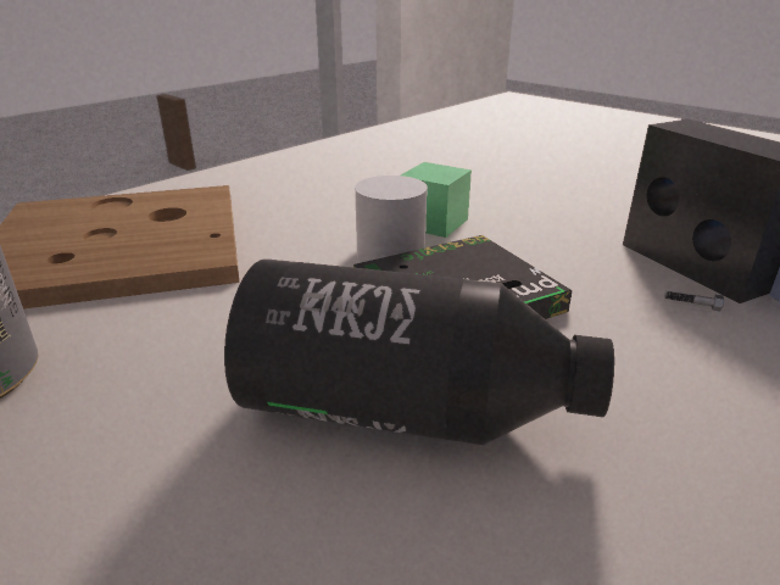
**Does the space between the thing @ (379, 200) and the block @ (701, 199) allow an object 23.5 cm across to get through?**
no

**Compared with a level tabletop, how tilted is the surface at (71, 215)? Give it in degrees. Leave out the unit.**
0

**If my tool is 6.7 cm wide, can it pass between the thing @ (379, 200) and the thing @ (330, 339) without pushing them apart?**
yes

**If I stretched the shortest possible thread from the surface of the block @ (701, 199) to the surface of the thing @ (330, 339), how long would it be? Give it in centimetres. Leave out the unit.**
14.8

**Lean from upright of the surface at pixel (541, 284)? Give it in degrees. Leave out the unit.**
90

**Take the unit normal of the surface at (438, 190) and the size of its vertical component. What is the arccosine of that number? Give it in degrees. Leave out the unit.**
89

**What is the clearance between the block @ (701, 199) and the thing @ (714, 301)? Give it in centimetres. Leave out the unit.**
1.3

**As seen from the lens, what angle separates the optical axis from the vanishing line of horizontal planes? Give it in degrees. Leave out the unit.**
30

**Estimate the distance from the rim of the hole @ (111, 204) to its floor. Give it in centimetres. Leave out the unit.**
0.3

